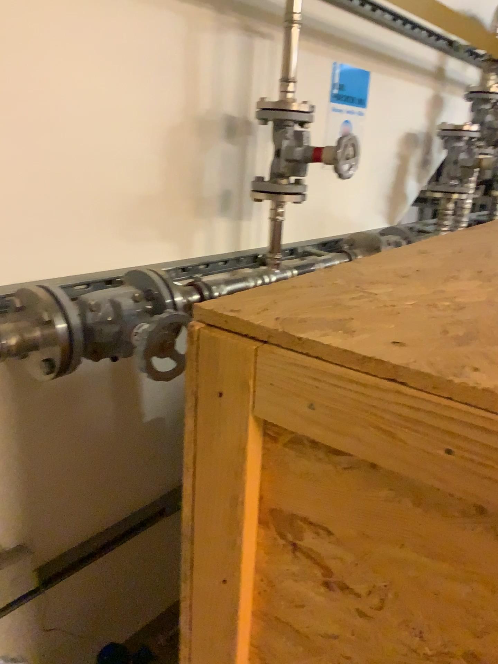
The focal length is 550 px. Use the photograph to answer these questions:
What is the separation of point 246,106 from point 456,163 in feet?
3.75

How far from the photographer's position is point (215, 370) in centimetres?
46

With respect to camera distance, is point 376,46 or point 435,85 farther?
point 435,85

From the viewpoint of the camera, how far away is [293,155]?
4.36 ft

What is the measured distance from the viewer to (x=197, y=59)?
1282mm

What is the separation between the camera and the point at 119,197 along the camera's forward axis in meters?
1.22

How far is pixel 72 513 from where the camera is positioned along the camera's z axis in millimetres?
1353

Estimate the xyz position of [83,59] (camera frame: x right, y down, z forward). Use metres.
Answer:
(-0.32, -0.52, 1.08)

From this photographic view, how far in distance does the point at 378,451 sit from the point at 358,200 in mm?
1750

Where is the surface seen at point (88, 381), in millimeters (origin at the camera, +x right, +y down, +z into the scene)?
(-372, 132, 1288)

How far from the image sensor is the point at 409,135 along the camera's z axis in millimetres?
2174

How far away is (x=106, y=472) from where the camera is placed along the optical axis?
1407 mm

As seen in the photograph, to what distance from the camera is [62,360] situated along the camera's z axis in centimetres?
94

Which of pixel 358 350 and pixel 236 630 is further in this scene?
pixel 236 630

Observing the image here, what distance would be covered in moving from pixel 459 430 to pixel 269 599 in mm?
275

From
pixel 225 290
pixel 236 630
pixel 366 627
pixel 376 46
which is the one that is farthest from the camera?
pixel 376 46

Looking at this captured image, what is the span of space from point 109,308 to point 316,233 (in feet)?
3.38

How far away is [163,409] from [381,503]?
113cm

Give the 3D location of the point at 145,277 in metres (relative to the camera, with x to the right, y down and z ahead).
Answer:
(-0.20, -0.09, 1.10)

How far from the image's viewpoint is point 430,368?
365mm

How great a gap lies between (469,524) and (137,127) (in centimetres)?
108

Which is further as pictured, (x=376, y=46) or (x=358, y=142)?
(x=358, y=142)

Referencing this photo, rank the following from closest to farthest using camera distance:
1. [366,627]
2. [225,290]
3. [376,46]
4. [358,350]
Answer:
[358,350] → [366,627] → [225,290] → [376,46]
